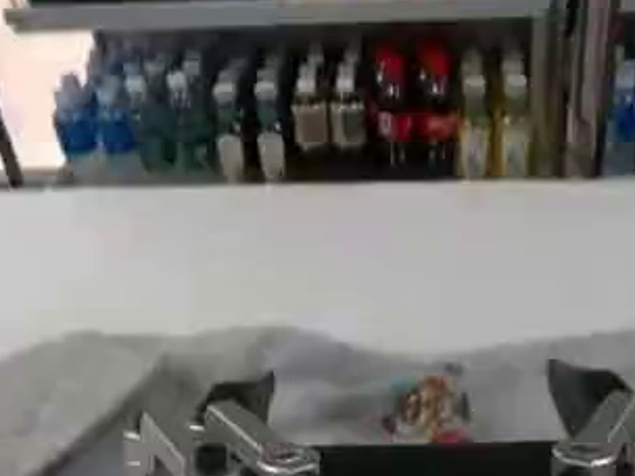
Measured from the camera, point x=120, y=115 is 1268 millimetres away.
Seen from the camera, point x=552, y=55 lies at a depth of 988 millimetres.
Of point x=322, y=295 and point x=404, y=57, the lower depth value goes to point x=322, y=295.
